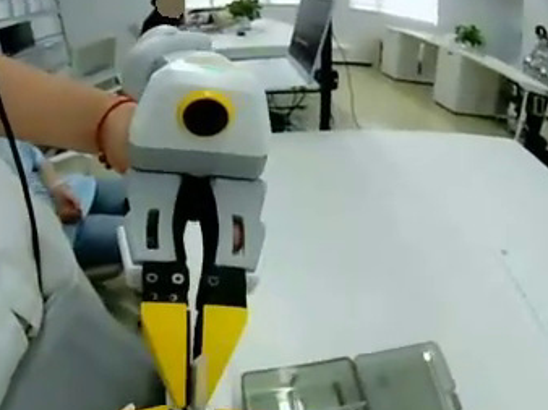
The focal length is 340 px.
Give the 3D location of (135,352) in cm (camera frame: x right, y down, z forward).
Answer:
(-14.2, 15.4, 31.4)

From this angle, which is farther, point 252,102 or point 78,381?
point 78,381

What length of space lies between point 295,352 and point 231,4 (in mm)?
3259

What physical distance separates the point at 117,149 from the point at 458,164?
817mm

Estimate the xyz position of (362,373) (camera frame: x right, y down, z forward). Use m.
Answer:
(0.100, 0.167, 0.318)

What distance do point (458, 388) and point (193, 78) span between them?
0.42 metres

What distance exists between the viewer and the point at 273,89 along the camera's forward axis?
0.84 m

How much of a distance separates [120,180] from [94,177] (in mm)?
97

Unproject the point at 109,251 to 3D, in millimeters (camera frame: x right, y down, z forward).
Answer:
(-472, 130, 902)

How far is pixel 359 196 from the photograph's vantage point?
0.63m

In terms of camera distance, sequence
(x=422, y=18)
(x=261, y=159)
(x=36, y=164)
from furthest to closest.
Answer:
(x=422, y=18)
(x=36, y=164)
(x=261, y=159)

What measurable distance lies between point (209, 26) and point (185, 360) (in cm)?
327.1

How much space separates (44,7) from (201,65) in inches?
134.02

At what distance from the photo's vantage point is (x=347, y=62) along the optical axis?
4839mm

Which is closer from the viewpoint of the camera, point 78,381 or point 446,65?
point 78,381

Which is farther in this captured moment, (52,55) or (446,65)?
(446,65)

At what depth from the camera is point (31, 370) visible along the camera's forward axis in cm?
18.9

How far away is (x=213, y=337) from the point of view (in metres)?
0.14

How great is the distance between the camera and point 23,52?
2152mm

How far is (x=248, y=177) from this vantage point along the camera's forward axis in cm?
19.9

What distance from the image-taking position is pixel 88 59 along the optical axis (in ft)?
7.37

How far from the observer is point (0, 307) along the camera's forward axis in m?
0.16

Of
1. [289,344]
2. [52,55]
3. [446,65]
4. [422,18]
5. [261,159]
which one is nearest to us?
[261,159]
